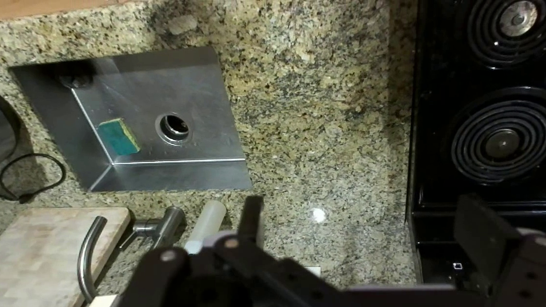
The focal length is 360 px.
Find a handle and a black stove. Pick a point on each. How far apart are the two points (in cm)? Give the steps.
Handle: pixel (85, 275), depth ≈ 72.0 cm
Black stove: pixel (508, 144), depth ≈ 71.5 cm
Offset across the image ≈ 89.2 cm
Depth offset = 72.0 - 71.5 = 0.5 cm
Distance = sqrt(offset across the image^2 + depth offset^2) = sqrt(89.2^2 + 0.5^2) = 89.2 cm
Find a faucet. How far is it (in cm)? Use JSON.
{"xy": [158, 229], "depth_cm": 98.2}
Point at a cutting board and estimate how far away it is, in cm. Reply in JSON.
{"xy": [33, 299], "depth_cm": 90.0}
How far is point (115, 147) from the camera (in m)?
1.150
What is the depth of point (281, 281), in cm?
8.9
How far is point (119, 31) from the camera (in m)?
0.753
